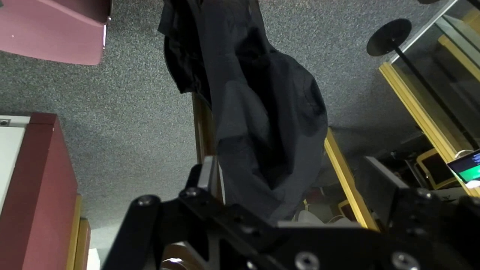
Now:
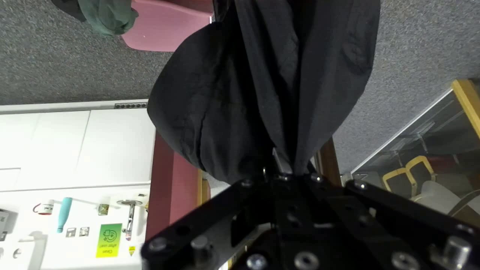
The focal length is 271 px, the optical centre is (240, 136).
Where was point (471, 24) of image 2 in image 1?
[331, 82]
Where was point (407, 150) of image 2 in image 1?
hidden
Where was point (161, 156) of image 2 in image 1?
[19, 186]
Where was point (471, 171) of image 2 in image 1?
[332, 201]
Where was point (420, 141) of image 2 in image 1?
hidden
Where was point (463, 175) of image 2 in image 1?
[327, 205]
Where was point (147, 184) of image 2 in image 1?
out of view
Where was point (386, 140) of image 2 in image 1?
hidden
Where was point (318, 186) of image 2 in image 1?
on the gripper
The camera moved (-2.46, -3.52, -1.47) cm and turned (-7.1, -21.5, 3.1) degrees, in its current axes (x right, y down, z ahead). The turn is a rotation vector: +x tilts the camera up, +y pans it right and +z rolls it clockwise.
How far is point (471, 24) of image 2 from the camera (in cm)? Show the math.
Same point in image 1: (331, 82)
Lens distortion: small
With the camera's turn undone = (331, 82) rotated by (7.1, 21.5, -3.1) degrees = (470, 18)
Parallax in y = 18 - 24 = -6 px, too small to triangulate
Depth ~ 201.6 cm
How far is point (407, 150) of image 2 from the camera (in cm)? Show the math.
Same point in image 1: hidden, so can't triangulate
Depth ~ 403.4 cm
